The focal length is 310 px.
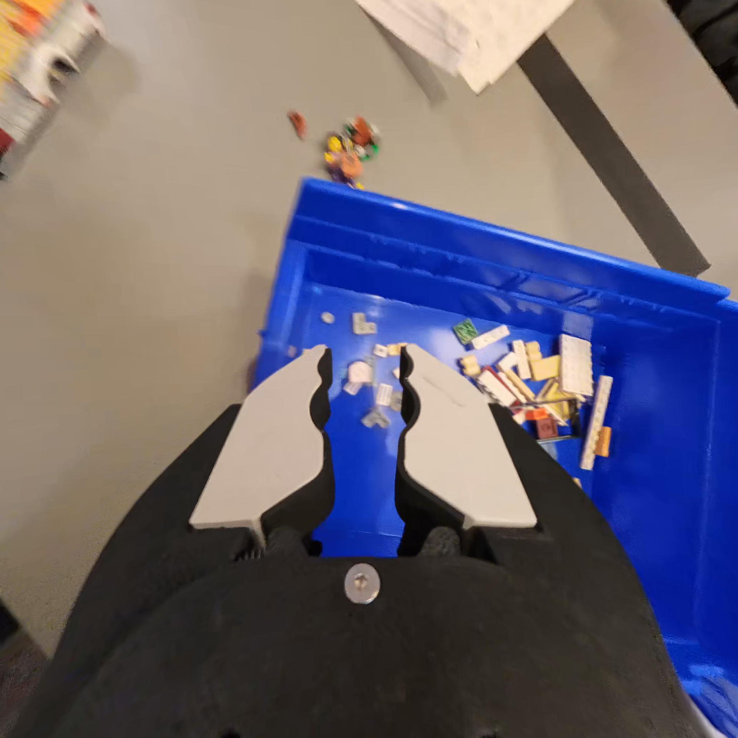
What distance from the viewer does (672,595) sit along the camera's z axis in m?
0.194

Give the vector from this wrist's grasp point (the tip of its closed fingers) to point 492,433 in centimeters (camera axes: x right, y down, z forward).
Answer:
(3.4, 2.6, -6.1)

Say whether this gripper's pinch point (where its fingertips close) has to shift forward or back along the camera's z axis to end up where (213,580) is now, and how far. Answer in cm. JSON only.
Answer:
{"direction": "back", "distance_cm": 9.4}

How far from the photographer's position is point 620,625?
48mm

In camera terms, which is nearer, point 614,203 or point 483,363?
point 483,363

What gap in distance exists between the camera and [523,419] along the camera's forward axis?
254 mm

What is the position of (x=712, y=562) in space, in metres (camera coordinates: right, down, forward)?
(0.202, 0.114, 0.182)

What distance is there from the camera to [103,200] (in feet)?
0.748

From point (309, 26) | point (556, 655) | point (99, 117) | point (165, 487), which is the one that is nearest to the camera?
point (556, 655)

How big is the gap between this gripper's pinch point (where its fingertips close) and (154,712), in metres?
0.121

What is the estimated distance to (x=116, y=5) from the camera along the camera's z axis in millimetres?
240

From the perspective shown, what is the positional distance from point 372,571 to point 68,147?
0.344 metres

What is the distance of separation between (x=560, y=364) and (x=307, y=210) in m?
0.228

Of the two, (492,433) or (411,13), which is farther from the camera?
(411,13)

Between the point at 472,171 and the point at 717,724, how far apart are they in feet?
1.674

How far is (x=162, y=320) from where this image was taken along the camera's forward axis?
0.749 ft

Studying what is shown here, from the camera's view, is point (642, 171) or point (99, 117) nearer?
point (99, 117)

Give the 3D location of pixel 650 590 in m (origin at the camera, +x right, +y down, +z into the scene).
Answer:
(0.187, 0.147, 0.205)

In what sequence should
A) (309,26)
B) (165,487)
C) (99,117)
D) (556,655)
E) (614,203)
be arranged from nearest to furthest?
1. (556,655)
2. (165,487)
3. (99,117)
4. (309,26)
5. (614,203)

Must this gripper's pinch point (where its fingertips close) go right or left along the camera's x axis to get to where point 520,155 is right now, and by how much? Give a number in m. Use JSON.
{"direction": "right", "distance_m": 0.139}

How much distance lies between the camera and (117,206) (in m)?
0.229

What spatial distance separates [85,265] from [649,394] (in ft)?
1.407

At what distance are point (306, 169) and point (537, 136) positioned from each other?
21.6cm

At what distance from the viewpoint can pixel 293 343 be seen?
0.214 m

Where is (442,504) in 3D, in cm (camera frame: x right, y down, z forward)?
(1.6, 2.9, 6.6)

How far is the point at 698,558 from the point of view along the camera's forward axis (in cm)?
18.7

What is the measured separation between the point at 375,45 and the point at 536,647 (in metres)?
0.392
